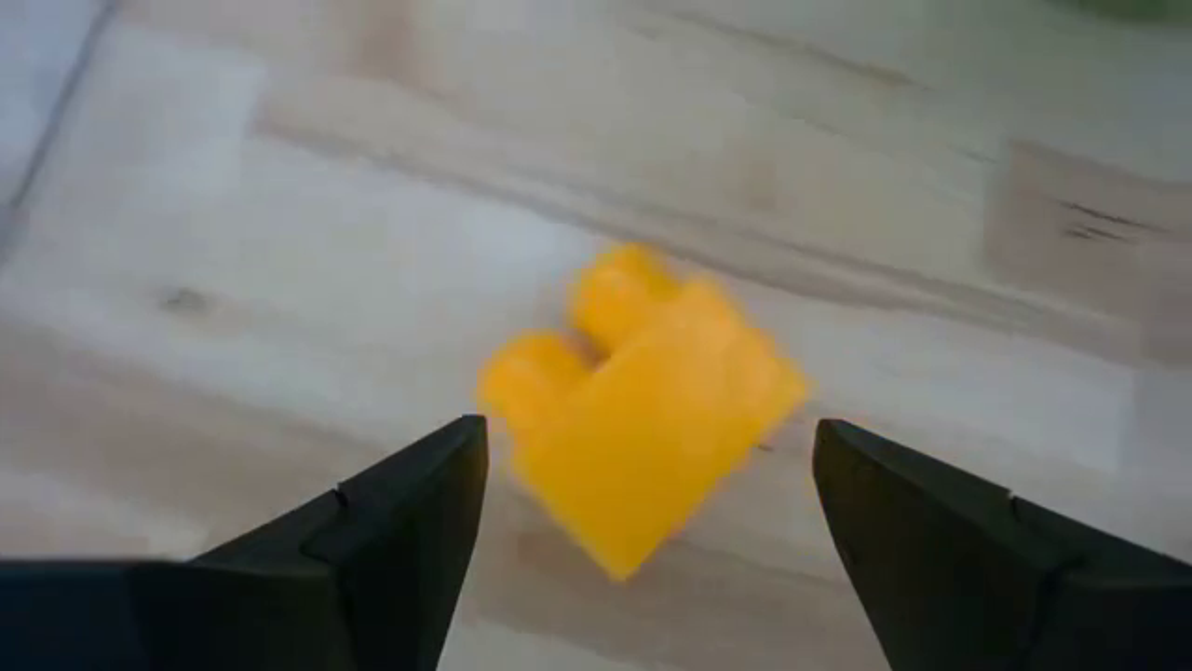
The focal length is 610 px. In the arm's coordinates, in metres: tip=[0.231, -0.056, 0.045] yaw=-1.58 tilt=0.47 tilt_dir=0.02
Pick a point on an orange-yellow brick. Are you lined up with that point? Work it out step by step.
Orange-yellow brick: at (643, 401)
Going straight down, the gripper lands at: (648, 434)
Error right in the image ≈ -0.001 m
Error up in the image ≈ 0.007 m
Image right, in the arm's axes = (cos(yaw), sin(yaw)) = (cos(-1.58), sin(-1.58)) = (-0.009, -1.000)
Image up, in the arm's axes = (-sin(yaw), cos(yaw)) = (1.000, -0.009)
Move = error right × image right + error up × image up = -0.001 × (-0.009, -1.000) + 0.007 × (1.000, -0.009) = (0.007, 0.001) m
Target = tip + move = (0.231, -0.056) + (0.007, 0.001) = (0.238, -0.055) m
Length of the move = √(0.007² + 0.001²) = 0.007 m
Lined up (within 0.02 m)? 0.007 < 0.02, so yes
